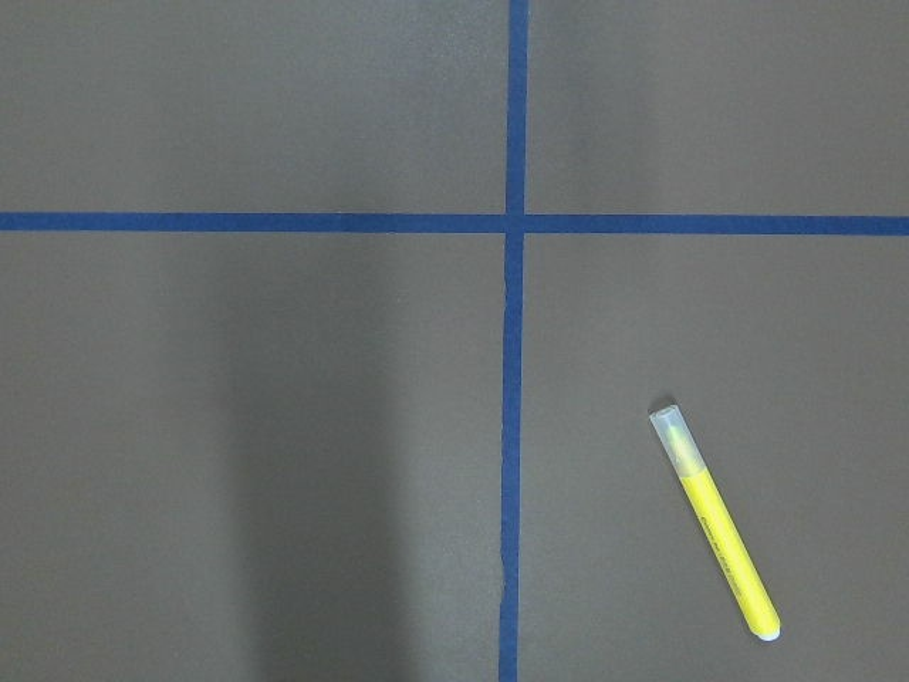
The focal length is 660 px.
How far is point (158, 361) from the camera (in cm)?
35.9
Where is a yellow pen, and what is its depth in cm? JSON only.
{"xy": [743, 578], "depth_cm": 34.9}
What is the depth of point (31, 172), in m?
0.35
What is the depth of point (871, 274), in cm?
34.8
